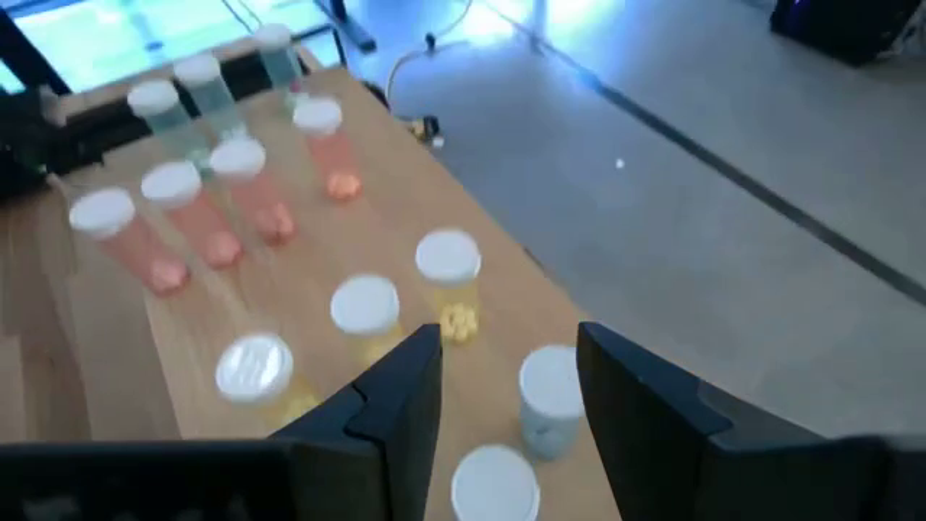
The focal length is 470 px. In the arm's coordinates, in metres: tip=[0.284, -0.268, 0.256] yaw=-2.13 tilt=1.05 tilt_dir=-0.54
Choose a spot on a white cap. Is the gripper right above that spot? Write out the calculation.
White cap: pixel (494, 485)
Where the gripper would land: (509, 479)
Error right in the picture ≈ -0.007 m
Error up in the picture ≈ -0.017 m
Picture right, in the arm's axes = (cos(yaw), sin(yaw)) = (cos(-2.13), sin(-2.13)) = (-0.531, -0.848)
Picture up, in the arm's axes = (-sin(yaw), cos(yaw)) = (0.848, -0.531)
Move = error right × picture right + error up × picture up = -0.007 × (-0.531, -0.848) + (-0.017) × (0.848, -0.531) = (-0.011, 0.015) m
New position = tip + move = (0.284, -0.268) + (-0.011, 0.015) = (0.273, -0.253) m
Length of the move = √((-0.011)² + 0.015²) = 0.019 m
Lined up (within 0.02 m)? 0.019 < 0.02, so yes
